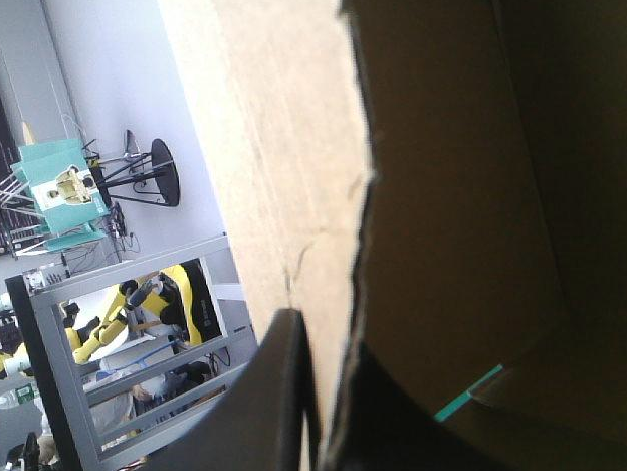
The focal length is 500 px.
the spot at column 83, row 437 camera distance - 1580 mm
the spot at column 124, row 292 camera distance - 3265 mm
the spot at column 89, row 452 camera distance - 1584 mm
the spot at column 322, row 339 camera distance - 98 mm
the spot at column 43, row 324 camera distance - 1563 mm
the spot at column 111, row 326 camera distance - 3180 mm
